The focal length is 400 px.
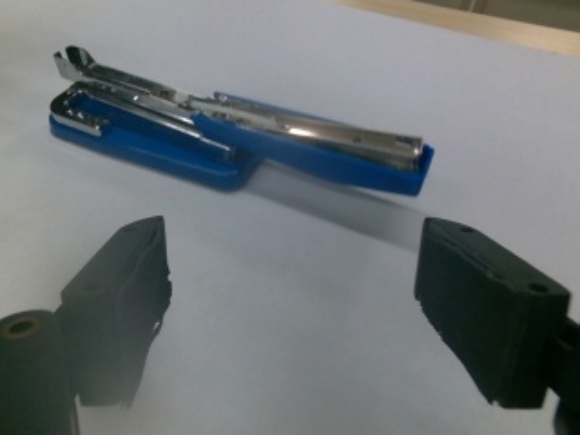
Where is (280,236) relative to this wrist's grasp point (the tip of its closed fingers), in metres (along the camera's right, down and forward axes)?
(-0.004, 0.003, 0.072)

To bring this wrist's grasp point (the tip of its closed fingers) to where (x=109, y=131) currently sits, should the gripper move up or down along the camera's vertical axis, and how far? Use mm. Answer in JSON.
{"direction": "up", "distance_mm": 55}

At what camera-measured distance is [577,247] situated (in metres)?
0.188

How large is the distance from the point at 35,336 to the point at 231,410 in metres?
0.092

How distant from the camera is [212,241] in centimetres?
18.1

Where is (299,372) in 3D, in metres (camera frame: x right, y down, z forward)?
(0.003, 0.057, 0.145)

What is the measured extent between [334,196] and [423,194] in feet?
0.149

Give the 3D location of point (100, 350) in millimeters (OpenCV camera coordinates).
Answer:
(-33, 23, 65)

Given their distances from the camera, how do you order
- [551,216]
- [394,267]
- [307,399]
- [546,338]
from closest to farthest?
1. [546,338]
2. [307,399]
3. [394,267]
4. [551,216]

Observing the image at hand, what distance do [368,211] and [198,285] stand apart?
0.294ft

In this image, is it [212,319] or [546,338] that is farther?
[212,319]

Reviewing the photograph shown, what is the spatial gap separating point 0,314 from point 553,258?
0.238 m

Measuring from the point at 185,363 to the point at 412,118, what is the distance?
19.2cm

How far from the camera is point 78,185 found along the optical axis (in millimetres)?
201

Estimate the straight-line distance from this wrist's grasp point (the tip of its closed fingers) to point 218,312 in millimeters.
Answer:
63

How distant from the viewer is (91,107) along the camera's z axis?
21.7 cm

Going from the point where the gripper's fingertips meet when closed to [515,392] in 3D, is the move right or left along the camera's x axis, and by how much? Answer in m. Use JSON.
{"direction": "right", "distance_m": 0.041}

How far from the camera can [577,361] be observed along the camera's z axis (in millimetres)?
66

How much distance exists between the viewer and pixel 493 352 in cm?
7.5

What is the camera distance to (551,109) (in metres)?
0.258

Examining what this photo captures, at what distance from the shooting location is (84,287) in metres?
0.066

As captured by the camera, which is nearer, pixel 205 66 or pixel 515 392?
pixel 515 392

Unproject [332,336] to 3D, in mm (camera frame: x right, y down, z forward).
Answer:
(16, 46, 154)

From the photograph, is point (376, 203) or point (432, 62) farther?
point (432, 62)

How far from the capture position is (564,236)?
0.628ft

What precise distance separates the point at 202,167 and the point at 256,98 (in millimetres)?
83

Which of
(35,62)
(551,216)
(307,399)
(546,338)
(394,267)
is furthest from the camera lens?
(35,62)
